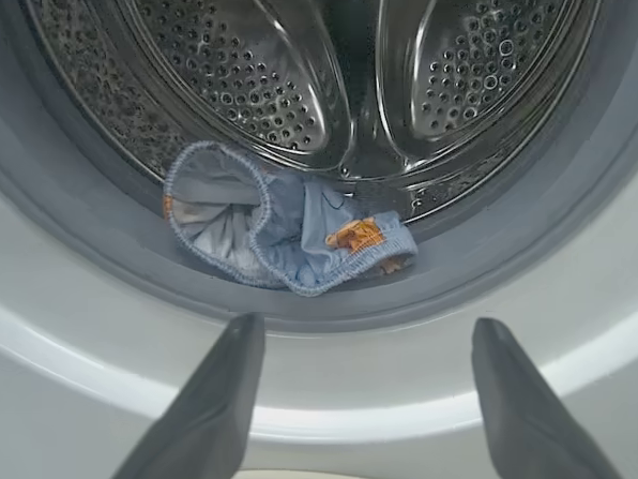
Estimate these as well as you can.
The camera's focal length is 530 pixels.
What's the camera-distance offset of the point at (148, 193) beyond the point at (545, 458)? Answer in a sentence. The point at (148, 193) is 10.8 inches farther back.
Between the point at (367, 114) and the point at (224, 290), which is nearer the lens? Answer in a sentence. The point at (224, 290) is closer to the camera.
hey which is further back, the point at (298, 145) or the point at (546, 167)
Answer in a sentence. The point at (298, 145) is the more distant one.
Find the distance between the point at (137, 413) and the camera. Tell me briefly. Close to 13.5 inches.
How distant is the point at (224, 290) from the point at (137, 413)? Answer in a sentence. They're about 4.2 inches apart.
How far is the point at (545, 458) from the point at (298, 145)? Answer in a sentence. It comes to 23.3 inches.
